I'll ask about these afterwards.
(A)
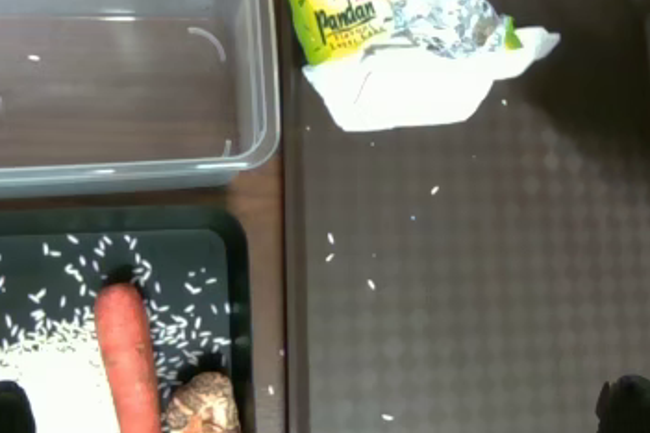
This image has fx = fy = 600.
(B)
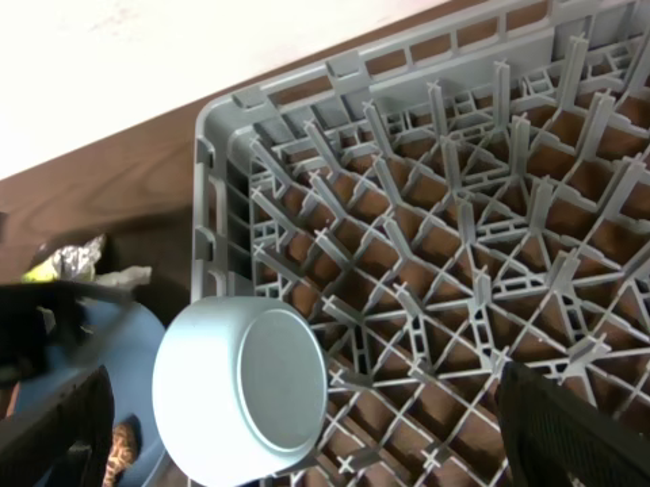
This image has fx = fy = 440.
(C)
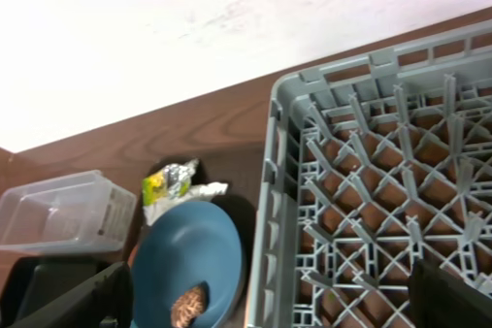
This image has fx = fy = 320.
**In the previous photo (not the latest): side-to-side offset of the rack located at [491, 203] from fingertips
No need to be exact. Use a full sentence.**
The sideways correction needed to align the end effector with the rack located at [491, 203] is 6 inches right.

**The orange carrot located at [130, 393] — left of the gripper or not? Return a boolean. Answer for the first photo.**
true

